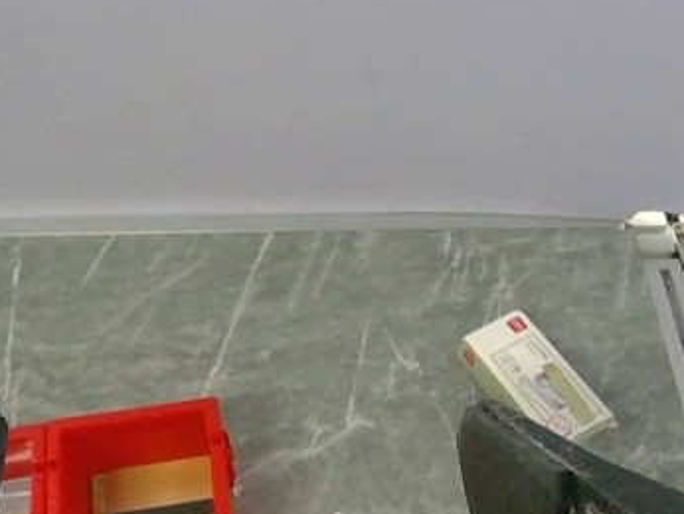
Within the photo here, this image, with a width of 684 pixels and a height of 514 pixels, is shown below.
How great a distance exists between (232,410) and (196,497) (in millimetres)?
79

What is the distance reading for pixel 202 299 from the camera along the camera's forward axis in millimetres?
678

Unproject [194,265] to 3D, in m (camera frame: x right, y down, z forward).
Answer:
(-0.134, 0.008, 0.701)

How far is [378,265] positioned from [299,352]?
11.3 centimetres

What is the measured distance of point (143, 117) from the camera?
2.131ft

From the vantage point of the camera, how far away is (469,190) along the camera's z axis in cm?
72.2

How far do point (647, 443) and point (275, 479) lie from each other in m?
0.280

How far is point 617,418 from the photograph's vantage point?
0.610 meters

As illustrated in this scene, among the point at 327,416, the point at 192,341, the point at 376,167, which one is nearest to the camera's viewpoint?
the point at 327,416

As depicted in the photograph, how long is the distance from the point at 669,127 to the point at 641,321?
15.8cm

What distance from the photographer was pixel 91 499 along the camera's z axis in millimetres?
548

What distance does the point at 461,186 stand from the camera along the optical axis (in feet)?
2.354

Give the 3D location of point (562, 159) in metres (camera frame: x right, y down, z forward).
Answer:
(0.186, -0.082, 0.691)

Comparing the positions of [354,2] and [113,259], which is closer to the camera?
[354,2]

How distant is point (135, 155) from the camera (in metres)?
0.683

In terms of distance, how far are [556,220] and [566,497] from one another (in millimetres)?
660

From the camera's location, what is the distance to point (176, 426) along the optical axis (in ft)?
1.755

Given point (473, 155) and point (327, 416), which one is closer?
point (327, 416)

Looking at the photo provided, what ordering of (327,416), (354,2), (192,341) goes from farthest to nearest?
(192,341), (327,416), (354,2)

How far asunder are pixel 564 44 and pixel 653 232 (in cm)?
22.3

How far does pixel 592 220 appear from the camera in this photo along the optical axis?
2.414ft

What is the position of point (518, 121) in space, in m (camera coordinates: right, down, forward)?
(0.142, -0.109, 0.658)

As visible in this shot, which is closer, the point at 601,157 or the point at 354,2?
the point at 354,2
